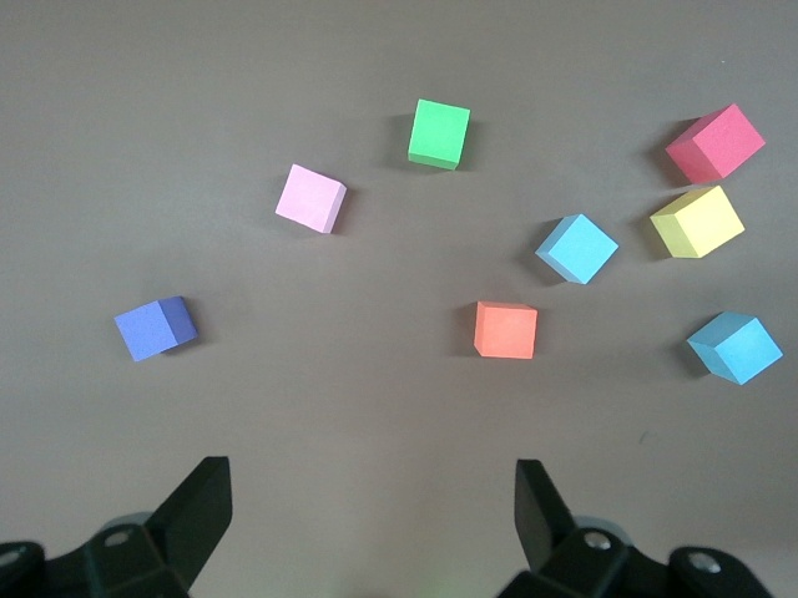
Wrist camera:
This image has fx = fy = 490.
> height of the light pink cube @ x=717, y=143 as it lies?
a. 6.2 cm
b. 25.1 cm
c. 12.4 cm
a.
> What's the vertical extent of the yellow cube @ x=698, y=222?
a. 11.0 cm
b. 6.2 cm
b.
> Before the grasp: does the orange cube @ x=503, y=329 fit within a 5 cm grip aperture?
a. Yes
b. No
b.
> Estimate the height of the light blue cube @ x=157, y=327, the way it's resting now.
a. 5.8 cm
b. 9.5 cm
a.
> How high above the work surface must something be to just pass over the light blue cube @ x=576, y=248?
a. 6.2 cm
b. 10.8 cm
a.
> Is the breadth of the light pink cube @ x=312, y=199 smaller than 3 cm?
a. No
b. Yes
a.
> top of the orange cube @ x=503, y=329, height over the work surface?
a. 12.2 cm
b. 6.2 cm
b.
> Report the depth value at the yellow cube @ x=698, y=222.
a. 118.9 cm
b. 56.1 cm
b.
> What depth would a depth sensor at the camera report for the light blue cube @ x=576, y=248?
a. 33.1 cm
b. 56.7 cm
b.
